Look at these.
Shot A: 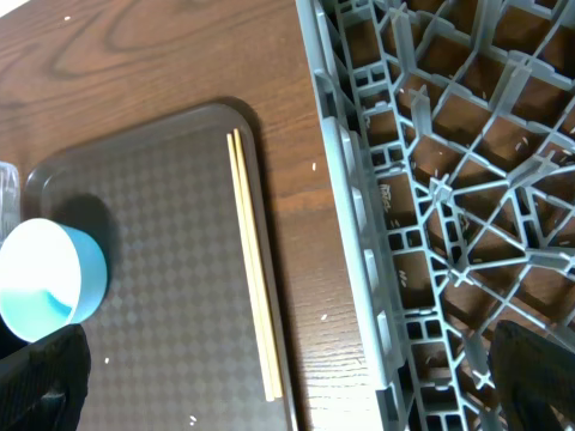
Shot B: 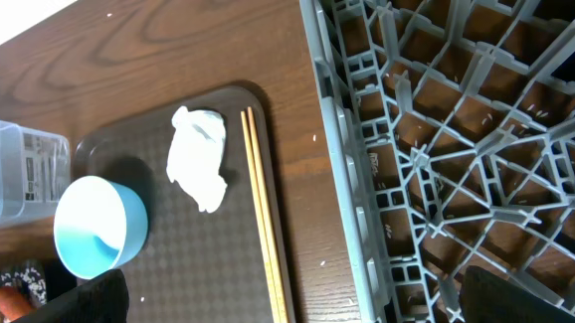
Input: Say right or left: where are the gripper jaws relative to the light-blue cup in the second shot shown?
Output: right
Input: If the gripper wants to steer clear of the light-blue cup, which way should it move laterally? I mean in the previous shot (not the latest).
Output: right
